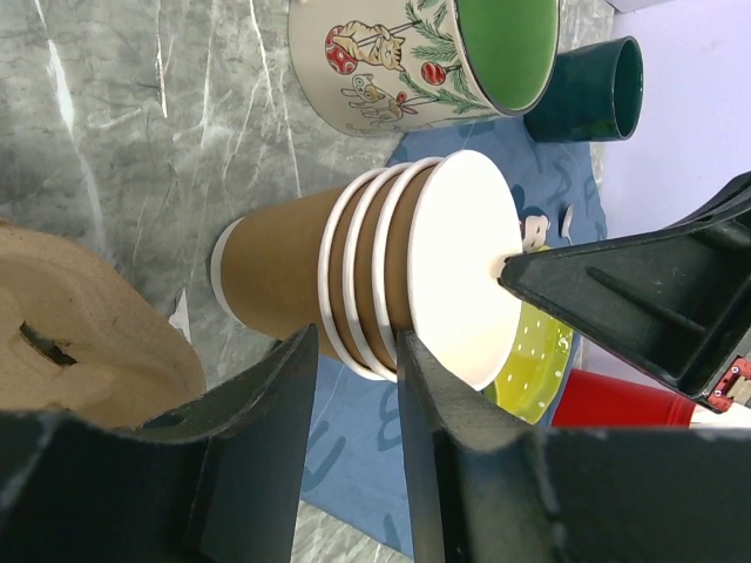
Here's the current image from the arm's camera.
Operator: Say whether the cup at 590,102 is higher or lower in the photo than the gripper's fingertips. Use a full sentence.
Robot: In the photo, the cup at 590,102 appears higher than the gripper's fingertips.
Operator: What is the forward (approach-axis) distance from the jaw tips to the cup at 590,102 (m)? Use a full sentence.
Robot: Along the tool axis, the cup at 590,102 sits beyond the tool tip by 0.301 meters.
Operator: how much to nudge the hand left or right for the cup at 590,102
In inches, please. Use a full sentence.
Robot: Measured left/right from the fingertips, the cup at 590,102 sits 7.6 inches right.
